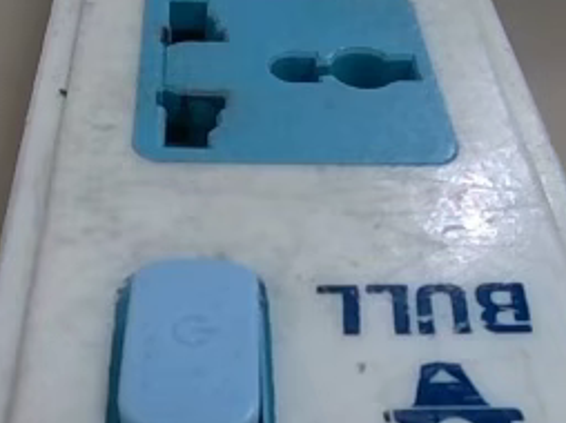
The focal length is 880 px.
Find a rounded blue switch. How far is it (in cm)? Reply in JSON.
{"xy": [190, 350], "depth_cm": 6.9}
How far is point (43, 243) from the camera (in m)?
0.08
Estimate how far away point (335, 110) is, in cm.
9.6
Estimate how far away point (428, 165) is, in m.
0.09
